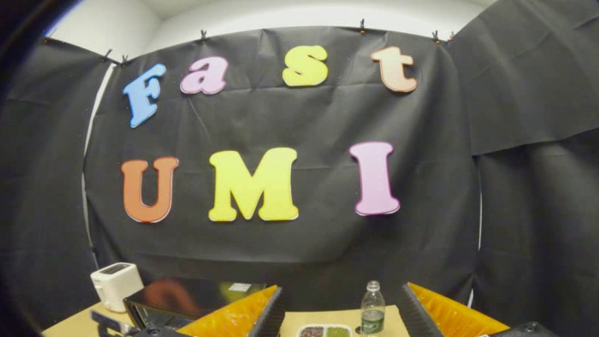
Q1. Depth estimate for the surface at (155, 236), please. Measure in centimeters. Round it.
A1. approximately 82cm

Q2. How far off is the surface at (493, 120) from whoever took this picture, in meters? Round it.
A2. approximately 0.69m

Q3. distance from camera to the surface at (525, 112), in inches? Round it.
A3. approximately 20in

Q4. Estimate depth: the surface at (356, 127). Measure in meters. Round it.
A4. approximately 0.92m

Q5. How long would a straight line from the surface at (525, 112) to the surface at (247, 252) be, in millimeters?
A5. approximately 1163mm

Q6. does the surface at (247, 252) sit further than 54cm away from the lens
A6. yes

